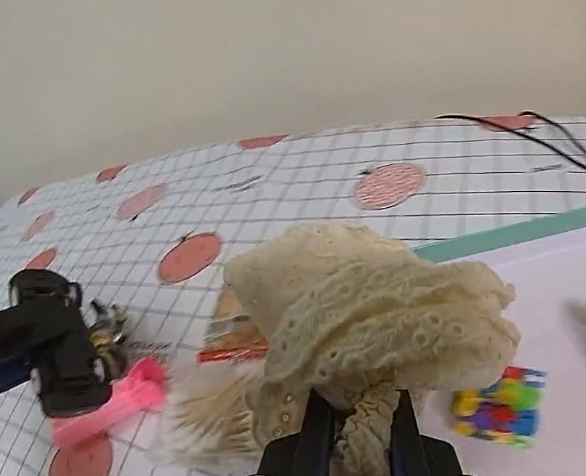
Query: What's the range from the camera to the multicoloured block toy at (502, 406)? In millimeters, please. Digits only.
Result: 177
Query: nearer the camera? the spot at (427, 327) or the snack packet at (233, 339)
Result: spot at (427, 327)
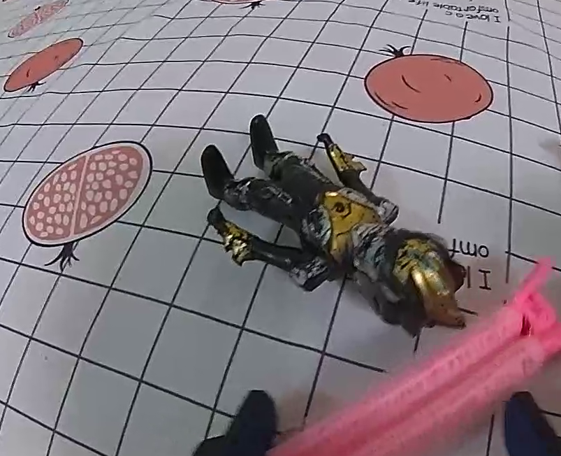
Query: What's the range from the camera to the pink clip at (424, 388)? In millimeters, please. Digits only.
Result: 100
Query: nearer the camera? the spot at (396, 150) or the spot at (188, 10)
Result: spot at (396, 150)
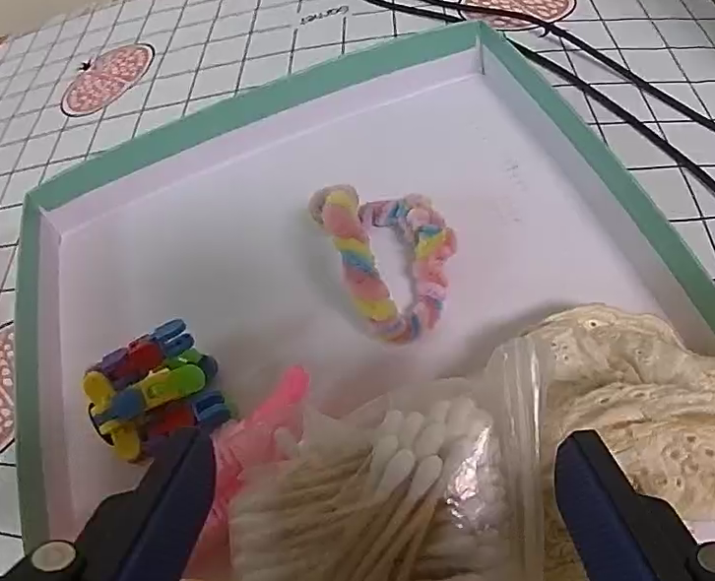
Query: What's the range from the camera to the cotton swab bag at (399, 542)? In millimeters, please. Digits only.
Result: 116
Query: nearer the camera? the spot at (114, 508) or the spot at (450, 189)
Result: spot at (114, 508)
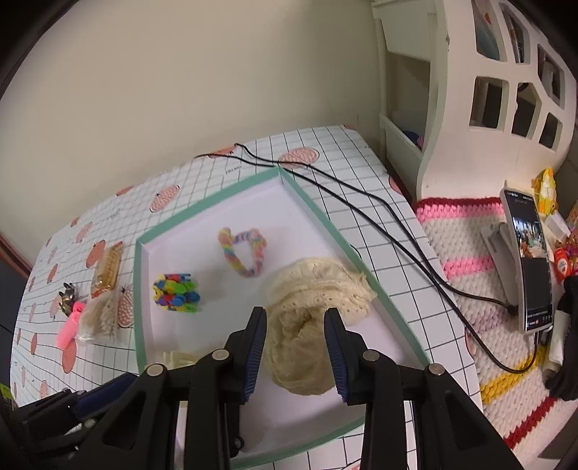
Query: What's the range from the camera to the spot at (230, 249)? In millimeters, please. Digits only.
Result: 198
Query: nearer the camera? the spot at (391, 346) or the spot at (401, 242)
Result: spot at (391, 346)
